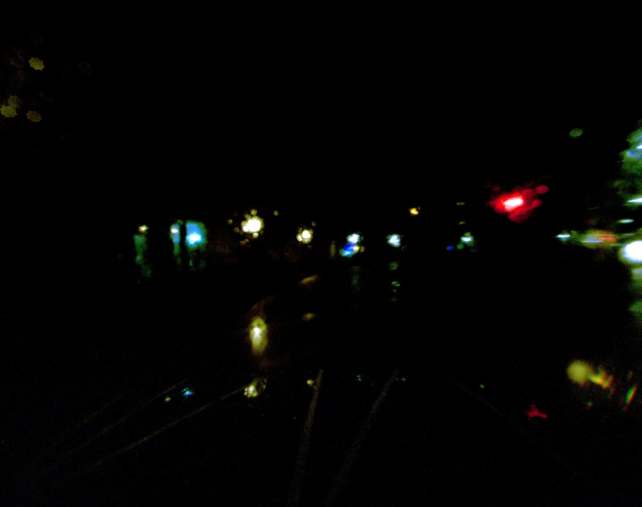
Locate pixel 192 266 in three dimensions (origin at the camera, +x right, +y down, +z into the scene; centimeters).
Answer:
(-803, 64, 1391)

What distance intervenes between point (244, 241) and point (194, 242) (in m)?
4.59

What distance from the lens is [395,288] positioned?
10.2 m

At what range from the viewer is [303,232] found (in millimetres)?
27359

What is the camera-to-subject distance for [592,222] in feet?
149

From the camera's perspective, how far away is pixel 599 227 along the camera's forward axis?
47.0 m

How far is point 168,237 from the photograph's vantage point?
11476 millimetres

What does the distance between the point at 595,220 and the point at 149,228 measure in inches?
2913

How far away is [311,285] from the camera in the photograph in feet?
40.8

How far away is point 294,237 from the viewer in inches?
1034

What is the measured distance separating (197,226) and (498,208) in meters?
14.9

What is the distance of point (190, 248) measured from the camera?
42.7 feet

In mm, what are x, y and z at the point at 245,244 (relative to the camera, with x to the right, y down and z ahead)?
(-6256, -901, 18449)

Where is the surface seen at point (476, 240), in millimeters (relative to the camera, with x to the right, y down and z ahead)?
(29473, -3029, 43187)

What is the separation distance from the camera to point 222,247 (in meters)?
16.2
